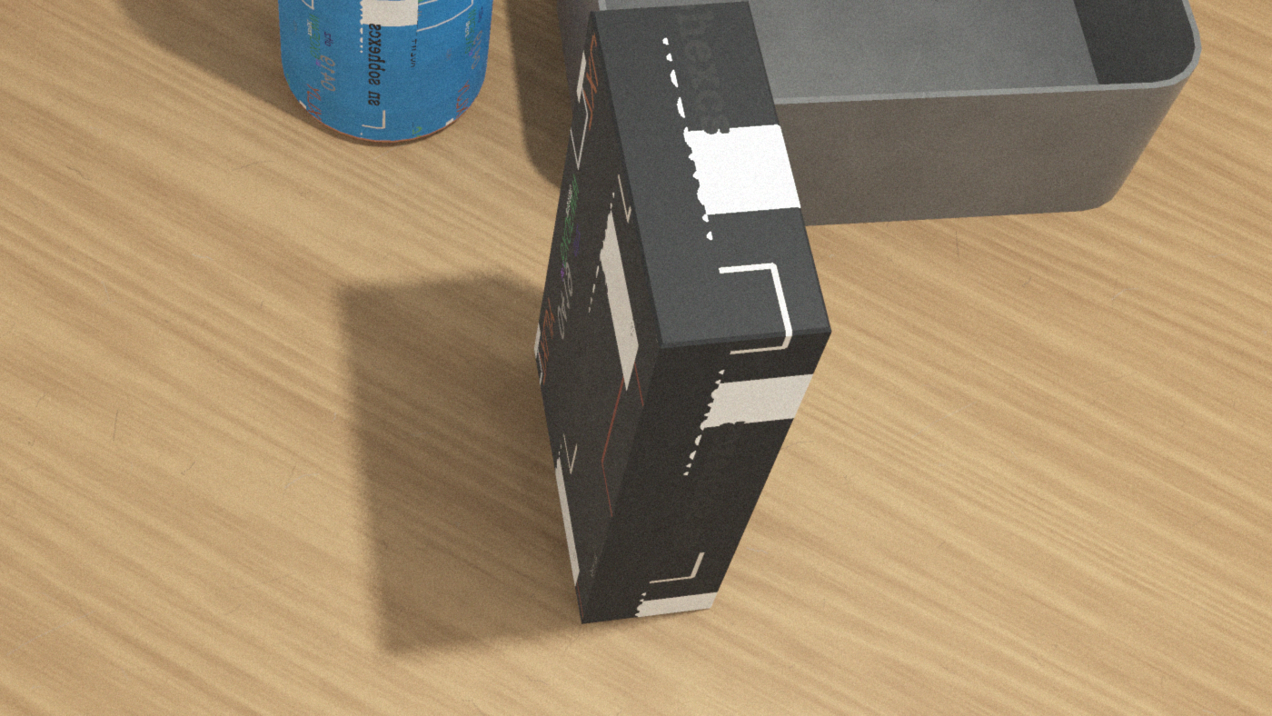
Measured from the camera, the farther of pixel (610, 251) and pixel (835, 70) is pixel (835, 70).
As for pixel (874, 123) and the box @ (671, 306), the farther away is pixel (874, 123).
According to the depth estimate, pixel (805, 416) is 59.3 centimetres from the camera.
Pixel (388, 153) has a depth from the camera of 61.9 centimetres.
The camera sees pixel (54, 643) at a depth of 53.0 centimetres.
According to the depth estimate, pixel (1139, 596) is 57.8 centimetres from the camera.
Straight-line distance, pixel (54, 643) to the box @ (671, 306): 22.2 centimetres.
